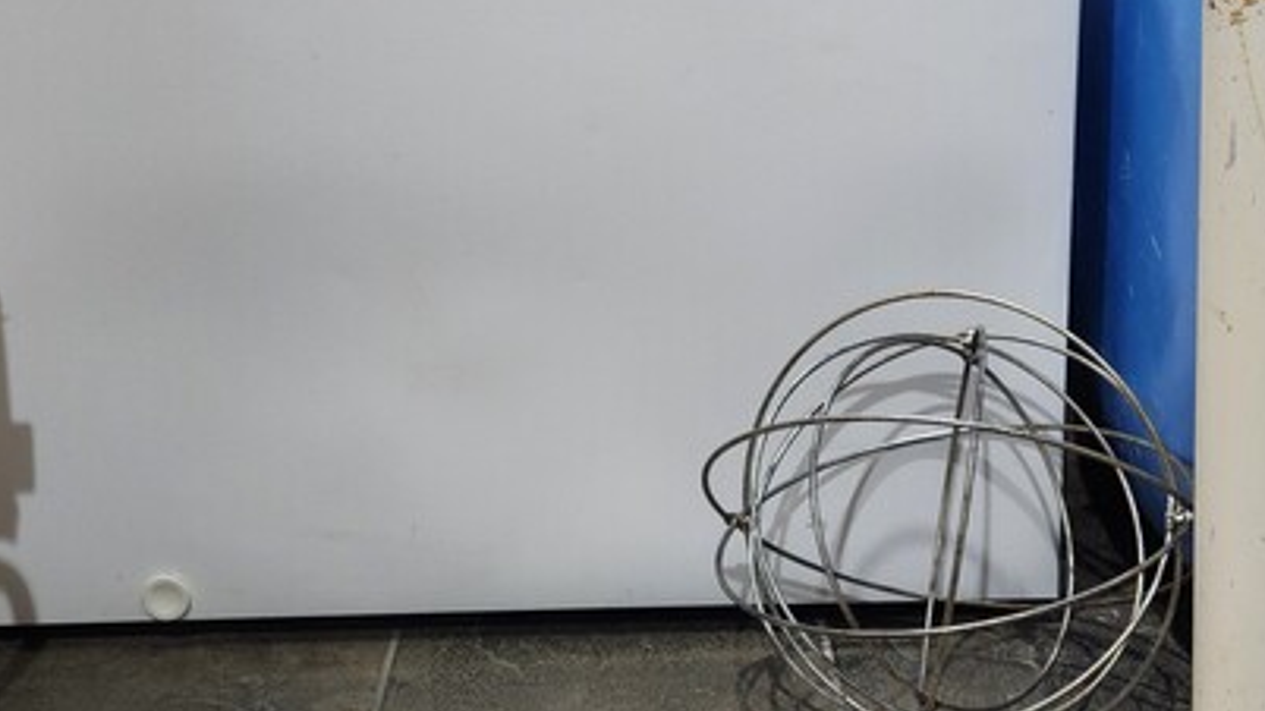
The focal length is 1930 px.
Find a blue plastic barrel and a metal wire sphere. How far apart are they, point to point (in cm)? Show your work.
Blue plastic barrel: pixel (1146, 121), depth: about 140.0 cm
Metal wire sphere: pixel (955, 523), depth: about 138.3 cm
Offset in the image plane: about 32.2 cm
Depth offset = 140.0 - 138.3 = 1.7 cm
Distance = sqrt(offset in the image plane^2 + depth offset^2) = sqrt(32.2^2 + 1.7^2) = 32.2 cm
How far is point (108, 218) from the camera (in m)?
1.369
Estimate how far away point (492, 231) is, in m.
1.374
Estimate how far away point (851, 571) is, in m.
1.403
